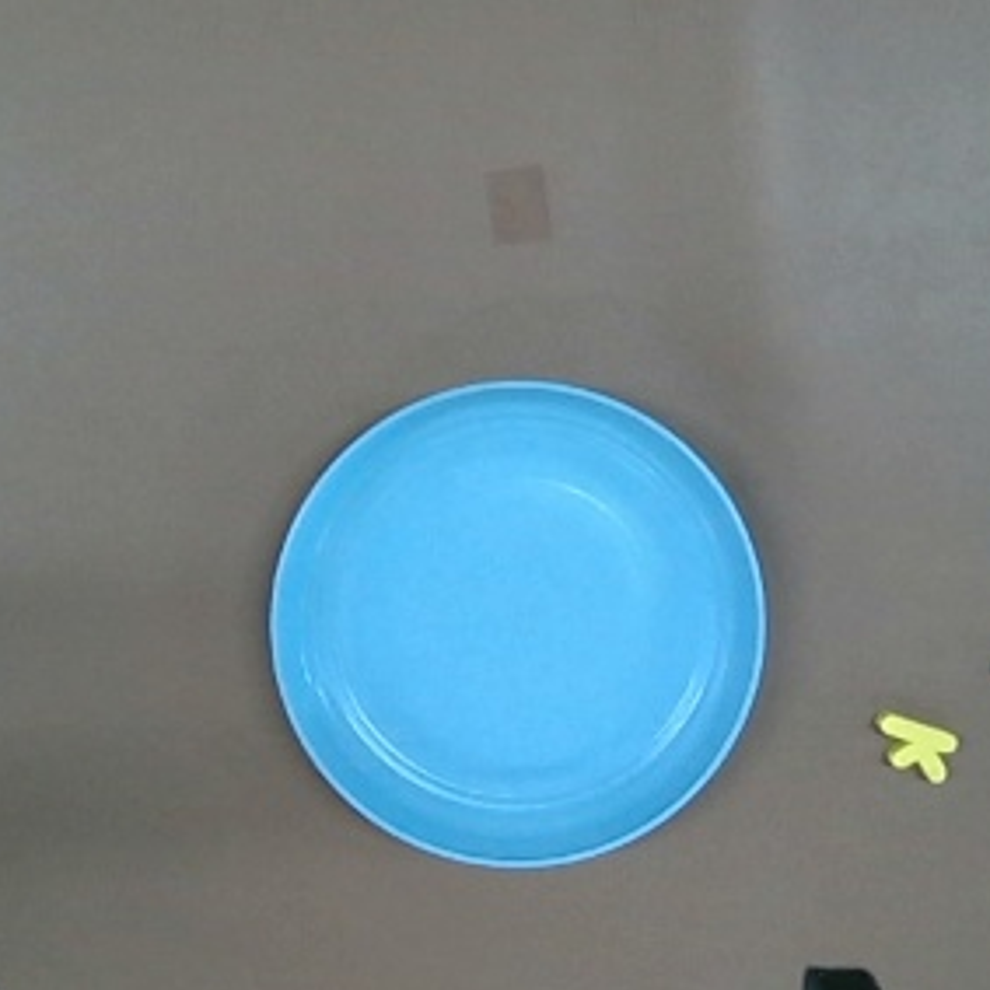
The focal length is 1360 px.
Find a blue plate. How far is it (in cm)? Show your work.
Pixel: (519, 627)
Endpoints: (271, 626), (764, 626)
Size in pixels = 764 - 271 = 493 px
Actual size ≈ 19.7 cm
Depth = focal length × actual size / size in pixels = 1360 × 19.7 / 493 = 54.3 cm
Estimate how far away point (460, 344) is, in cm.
55.5
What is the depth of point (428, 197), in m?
0.55
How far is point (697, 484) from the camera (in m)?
0.54
